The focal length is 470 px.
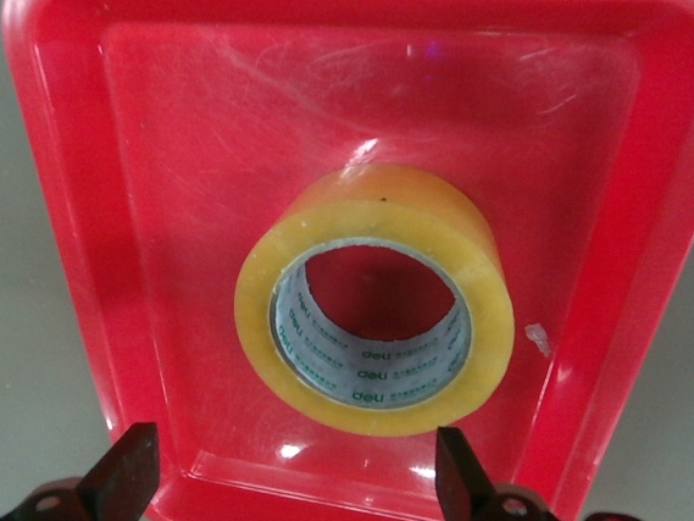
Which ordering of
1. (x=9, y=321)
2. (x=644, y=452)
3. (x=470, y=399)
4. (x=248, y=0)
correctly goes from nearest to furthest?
(x=248, y=0)
(x=470, y=399)
(x=644, y=452)
(x=9, y=321)

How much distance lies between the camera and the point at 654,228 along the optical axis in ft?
0.565

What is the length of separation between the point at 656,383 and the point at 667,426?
29 millimetres

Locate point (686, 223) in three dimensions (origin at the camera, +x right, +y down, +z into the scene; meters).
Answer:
(0.118, -0.013, 0.167)

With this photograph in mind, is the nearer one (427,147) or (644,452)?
(427,147)

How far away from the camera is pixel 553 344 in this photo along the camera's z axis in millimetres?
228

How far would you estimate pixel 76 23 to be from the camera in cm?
18.6

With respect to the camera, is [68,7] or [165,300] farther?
[165,300]

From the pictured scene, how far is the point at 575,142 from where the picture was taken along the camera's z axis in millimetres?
188

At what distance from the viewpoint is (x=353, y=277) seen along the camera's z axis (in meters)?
0.234

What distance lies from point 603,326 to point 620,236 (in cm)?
3.9

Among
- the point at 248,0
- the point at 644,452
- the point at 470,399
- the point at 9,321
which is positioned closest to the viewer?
the point at 248,0

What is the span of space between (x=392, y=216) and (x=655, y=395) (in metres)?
0.176

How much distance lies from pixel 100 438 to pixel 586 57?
0.369 metres

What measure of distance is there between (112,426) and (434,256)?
8.78 inches

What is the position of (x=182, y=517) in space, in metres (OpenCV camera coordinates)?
(-0.110, 0.172, 0.308)

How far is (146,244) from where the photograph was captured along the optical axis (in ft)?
0.809

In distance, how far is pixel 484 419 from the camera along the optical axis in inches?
10.18

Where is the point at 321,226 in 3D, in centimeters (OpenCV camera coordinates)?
(-0.9, -1.2, 16.9)

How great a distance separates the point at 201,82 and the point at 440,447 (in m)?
0.172

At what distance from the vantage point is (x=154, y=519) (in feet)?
1.008

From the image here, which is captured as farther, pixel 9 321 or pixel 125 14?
pixel 9 321

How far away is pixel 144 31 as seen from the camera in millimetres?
196
